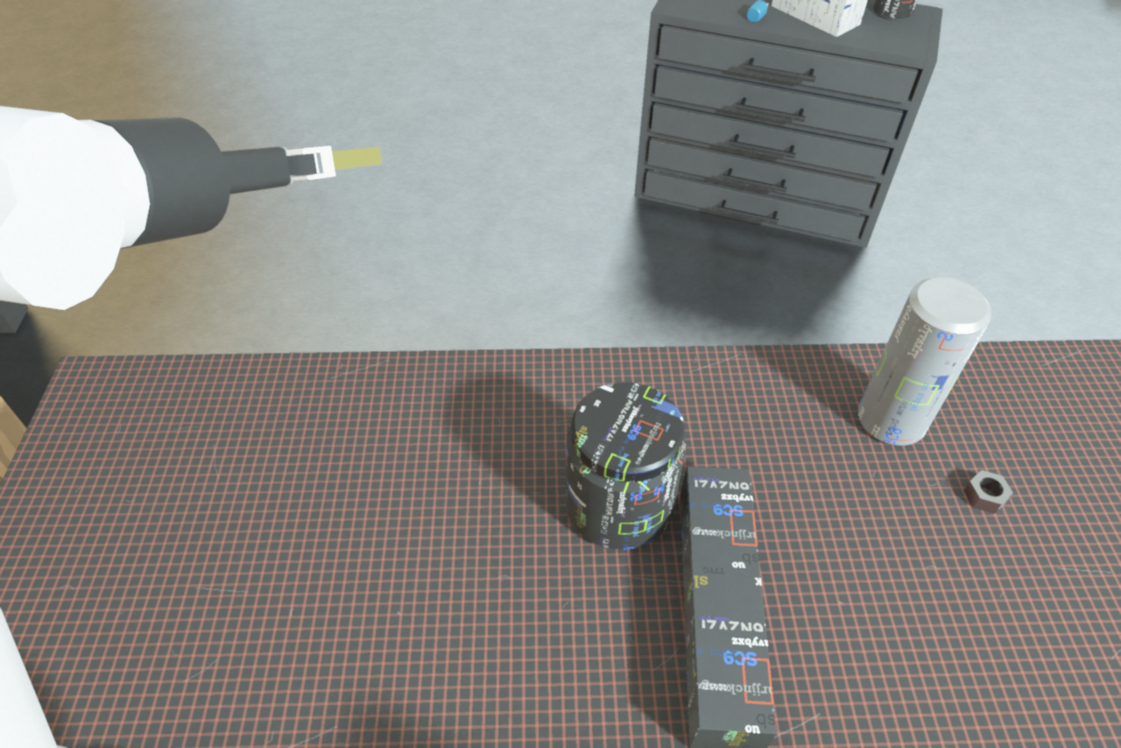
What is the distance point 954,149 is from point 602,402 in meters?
1.86

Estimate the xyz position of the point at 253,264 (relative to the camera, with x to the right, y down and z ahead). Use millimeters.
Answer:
(-650, -231, 1763)

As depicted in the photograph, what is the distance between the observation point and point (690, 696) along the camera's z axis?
50.7 cm

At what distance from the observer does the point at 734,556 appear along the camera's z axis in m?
0.54

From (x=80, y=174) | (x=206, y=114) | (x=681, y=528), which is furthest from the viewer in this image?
(x=206, y=114)

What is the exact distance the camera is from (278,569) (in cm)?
57.4

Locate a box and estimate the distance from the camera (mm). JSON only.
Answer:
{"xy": [724, 613], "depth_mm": 514}

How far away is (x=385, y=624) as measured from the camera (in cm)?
54.9

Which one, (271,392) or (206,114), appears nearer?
(271,392)

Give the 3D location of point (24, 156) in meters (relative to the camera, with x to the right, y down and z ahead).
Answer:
(-0.227, -0.092, 0.353)

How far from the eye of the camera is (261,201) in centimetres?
189.9

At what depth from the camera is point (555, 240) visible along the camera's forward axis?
1.82 m

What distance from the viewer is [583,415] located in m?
0.54

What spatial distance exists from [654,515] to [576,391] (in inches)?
6.09

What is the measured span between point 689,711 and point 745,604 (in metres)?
0.07

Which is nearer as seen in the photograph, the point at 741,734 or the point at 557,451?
the point at 741,734

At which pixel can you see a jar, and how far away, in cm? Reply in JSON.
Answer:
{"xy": [623, 464], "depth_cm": 51.2}

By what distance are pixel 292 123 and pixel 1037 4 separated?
2227 millimetres

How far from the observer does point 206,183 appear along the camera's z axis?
0.47 metres
